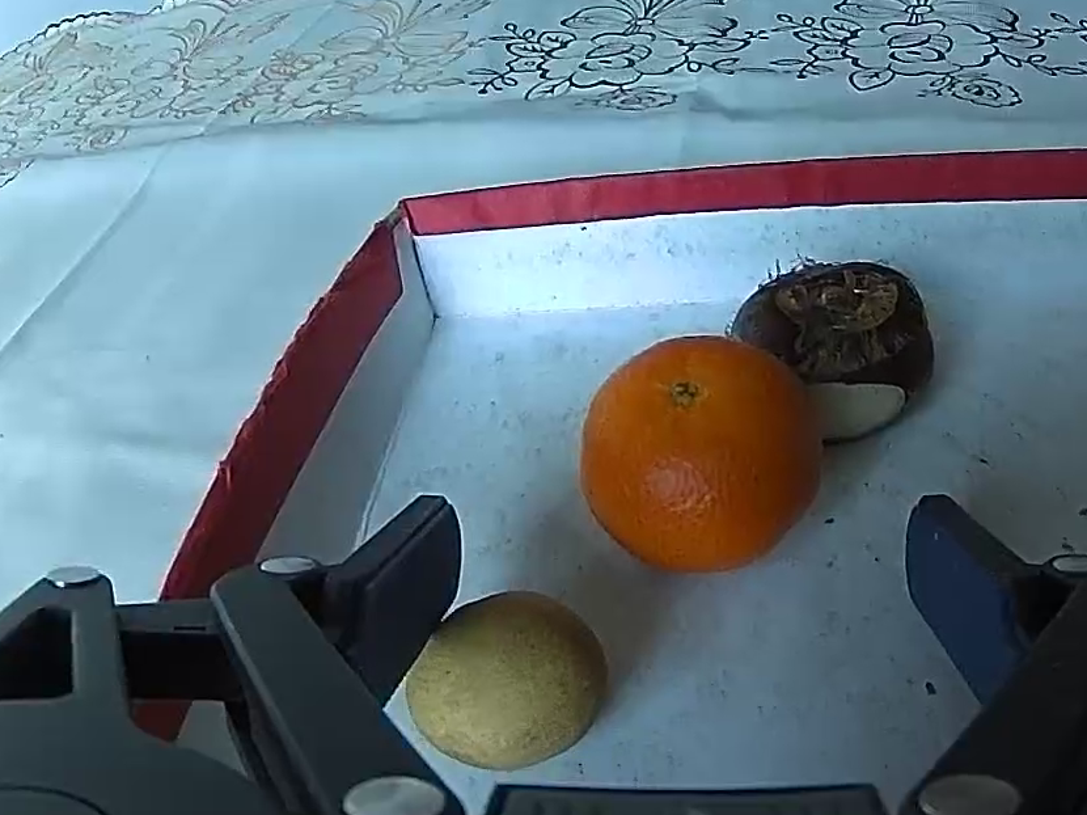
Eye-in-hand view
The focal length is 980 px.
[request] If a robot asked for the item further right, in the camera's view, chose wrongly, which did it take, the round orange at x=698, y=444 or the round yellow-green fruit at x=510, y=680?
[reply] the round yellow-green fruit
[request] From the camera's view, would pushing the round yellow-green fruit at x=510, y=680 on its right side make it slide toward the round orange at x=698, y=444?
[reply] no
